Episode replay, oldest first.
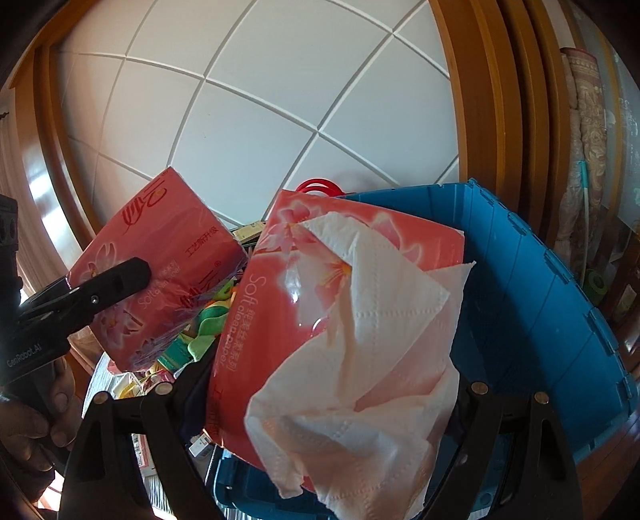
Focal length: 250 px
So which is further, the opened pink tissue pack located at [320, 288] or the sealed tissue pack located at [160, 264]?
the sealed tissue pack

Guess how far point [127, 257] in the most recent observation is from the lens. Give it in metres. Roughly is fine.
0.11 metres

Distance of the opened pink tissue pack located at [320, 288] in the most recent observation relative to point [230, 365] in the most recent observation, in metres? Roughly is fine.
0.04 metres

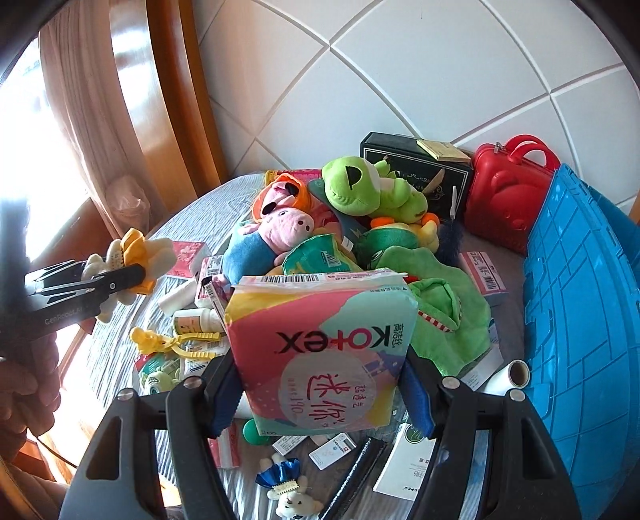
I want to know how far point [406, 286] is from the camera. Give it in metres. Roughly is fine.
0.09 metres

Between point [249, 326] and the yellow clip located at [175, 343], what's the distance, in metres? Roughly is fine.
0.40 metres

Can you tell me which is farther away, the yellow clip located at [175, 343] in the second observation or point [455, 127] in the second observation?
point [455, 127] in the second observation

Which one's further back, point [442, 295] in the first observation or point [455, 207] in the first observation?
point [455, 207] in the first observation

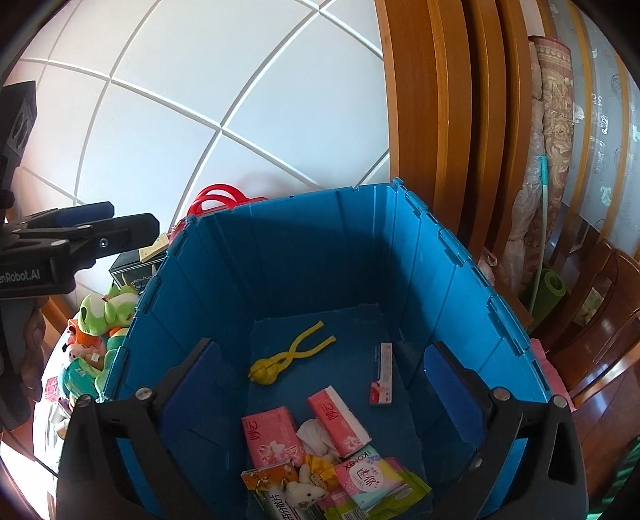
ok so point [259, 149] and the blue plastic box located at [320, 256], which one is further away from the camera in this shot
point [259, 149]

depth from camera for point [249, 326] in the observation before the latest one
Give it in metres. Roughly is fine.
0.08 metres

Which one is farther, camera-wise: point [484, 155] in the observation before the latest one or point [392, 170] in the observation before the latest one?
point [392, 170] in the observation before the latest one

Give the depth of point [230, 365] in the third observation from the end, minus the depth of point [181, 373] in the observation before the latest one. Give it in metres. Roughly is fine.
-0.28 metres

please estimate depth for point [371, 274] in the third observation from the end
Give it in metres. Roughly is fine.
0.07 metres

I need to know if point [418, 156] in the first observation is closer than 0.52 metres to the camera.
no

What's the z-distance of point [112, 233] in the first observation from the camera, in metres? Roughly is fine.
0.11 metres

